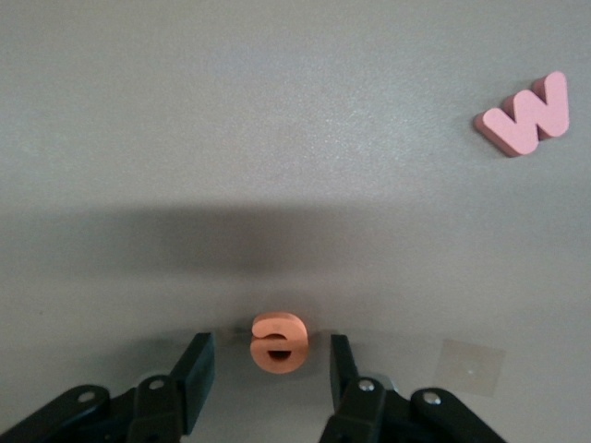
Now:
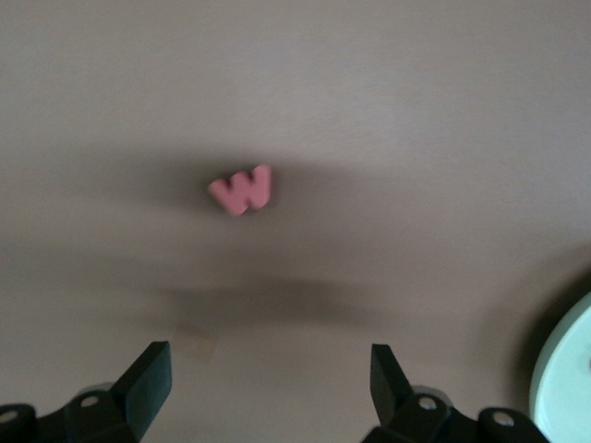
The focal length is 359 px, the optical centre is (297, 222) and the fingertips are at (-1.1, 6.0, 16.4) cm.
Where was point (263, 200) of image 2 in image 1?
[564, 125]
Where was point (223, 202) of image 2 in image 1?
[502, 138]
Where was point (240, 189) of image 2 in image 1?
[525, 116]
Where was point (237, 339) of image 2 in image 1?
[534, 348]
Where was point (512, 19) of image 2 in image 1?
out of view
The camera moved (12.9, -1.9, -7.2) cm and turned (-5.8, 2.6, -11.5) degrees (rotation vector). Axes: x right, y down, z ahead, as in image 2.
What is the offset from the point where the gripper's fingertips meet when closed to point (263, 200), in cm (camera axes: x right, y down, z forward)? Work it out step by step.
Same point in image 1: (564, 125)
Lens distortion: small
Without the rotation = (564, 125) rotated by (5.8, -2.6, 11.5) degrees = (563, 143)
Parallax in x = 563 − 263 = 300 px
Pixels from centre = 563 − 297 = 266 px
Depth = (focal length × move right − pixels from centre × move ahead) ÷ parallax = (359 × 12.9 − 266 × (-7.2)) ÷ 300 = (4631.1 − (-1915.2)) ÷ 300 = 6546.3 ÷ 300 = 21.8 cm
Right of the camera = (x − centre x) × depth ÷ focal length = (263 − 297) × 21.8 ÷ 359 = -2.1 cm
Down from the camera = (y − centre y) × depth ÷ focal length = (200 − 222) × 21.8 ÷ 359 = -1.3 cm
Offset = (right, down, depth) − fingertips = (-2.1, -1.3, 21.8) − (-1.1, 6.0, 16.4) = (-1.0, -7.3, 5.4) cm
Between the fingers? no
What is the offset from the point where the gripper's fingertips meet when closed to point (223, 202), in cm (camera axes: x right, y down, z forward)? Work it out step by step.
Same point in image 1: (502, 138)
Lens distortion: small
Without the rotation = (502, 138) rotated by (5.8, -2.6, 11.5) degrees = (501, 143)
Parallax in x = 501 − 223 = 278 px
Pixels from centre = 501 − 297 = 204 px
Depth = (focal length × move right − pixels from centre × move ahead) ÷ parallax = (359 × 12.9 − 204 × (-7.2)) ÷ 278 = (4631.1 − (-1468.8)) ÷ 278 = 6099.9 ÷ 278 = 21.9 cm
Right of the camera = (x − centre x) × depth ÷ focal length = (223 − 297) × 21.9 ÷ 359 = -4.5 cm
Down from the camera = (y − centre y) × depth ÷ focal length = (202 − 222) × 21.9 ÷ 359 = -1.2 cm
Offset = (right, down, depth) − fingertips = (-4.5, -1.2, 21.9) − (-1.1, 6.0, 16.4) = (-3.4, -7.2, 5.5) cm
Between the fingers? no
